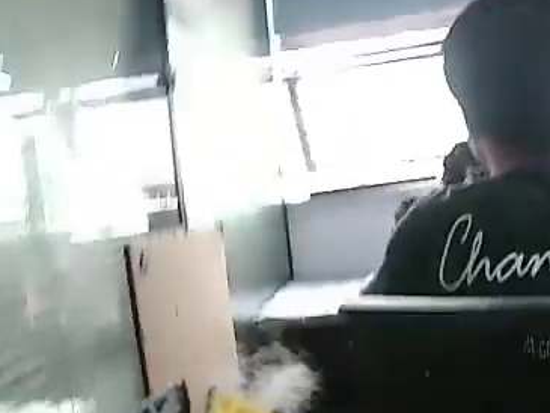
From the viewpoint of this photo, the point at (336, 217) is 7ft away.
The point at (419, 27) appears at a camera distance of 6ft.
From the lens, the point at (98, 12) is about 3ft away.
